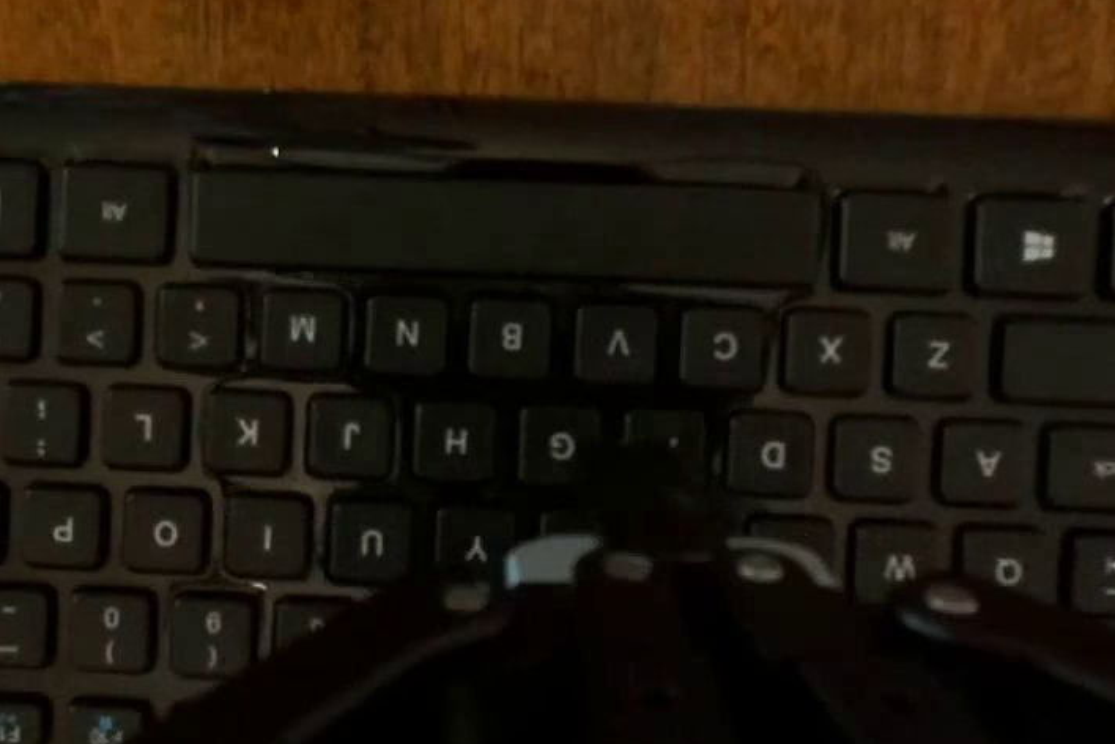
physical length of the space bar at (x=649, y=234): 11 cm.
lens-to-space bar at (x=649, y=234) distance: 21 cm.
